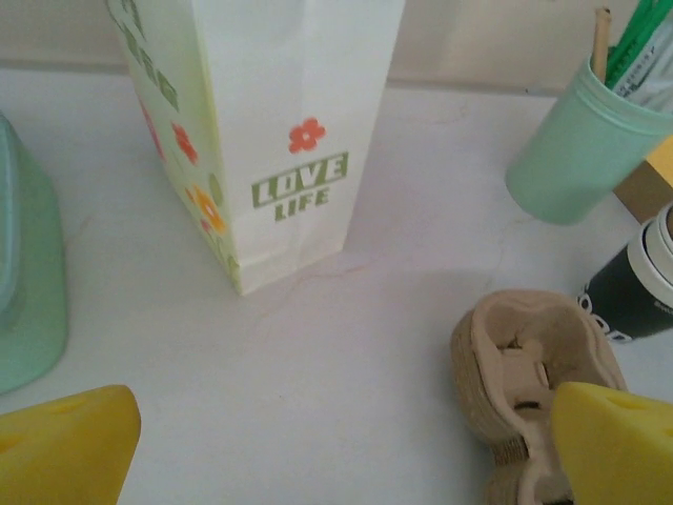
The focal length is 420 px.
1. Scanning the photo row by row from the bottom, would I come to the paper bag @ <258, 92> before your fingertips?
No.
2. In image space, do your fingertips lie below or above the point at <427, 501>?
The fingertips appear above the point at <427, 501> in the image.
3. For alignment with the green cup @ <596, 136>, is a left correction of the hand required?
No.
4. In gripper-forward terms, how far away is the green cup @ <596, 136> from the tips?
Approx. 0.320m.
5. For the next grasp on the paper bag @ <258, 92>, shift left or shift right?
left
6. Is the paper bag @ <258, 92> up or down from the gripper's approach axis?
It's up.
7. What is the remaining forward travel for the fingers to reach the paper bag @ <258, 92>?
0.152m ahead.
